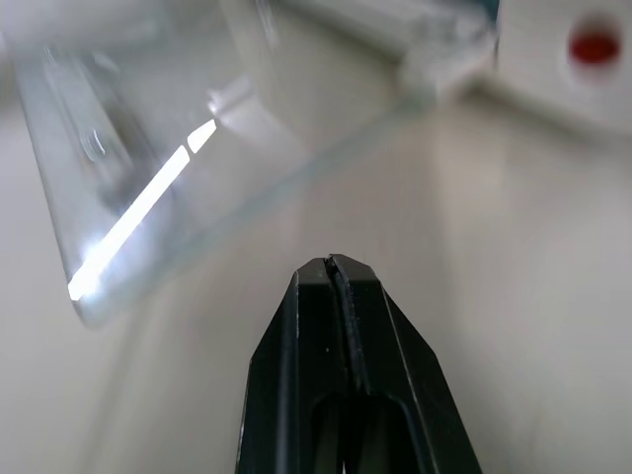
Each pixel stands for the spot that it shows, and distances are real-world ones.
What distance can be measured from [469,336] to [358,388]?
56 mm

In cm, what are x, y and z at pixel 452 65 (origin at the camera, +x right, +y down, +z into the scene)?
(5.1, -6.1, 13.8)

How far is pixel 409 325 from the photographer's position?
2.70 inches

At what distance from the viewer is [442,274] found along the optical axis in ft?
0.380

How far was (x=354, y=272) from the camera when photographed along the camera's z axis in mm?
79

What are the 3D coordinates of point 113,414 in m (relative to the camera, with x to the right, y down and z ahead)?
(-0.058, 0.052, 0.112)

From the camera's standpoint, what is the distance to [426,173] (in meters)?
0.139

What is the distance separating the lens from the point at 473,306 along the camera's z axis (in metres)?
0.107

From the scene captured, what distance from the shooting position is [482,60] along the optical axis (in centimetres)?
13.0

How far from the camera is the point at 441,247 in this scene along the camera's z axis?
4.78 inches

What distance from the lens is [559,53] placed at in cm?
11.1

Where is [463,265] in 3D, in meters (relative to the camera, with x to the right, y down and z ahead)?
(0.045, 0.009, 0.116)

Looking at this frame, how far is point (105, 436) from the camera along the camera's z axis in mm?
109
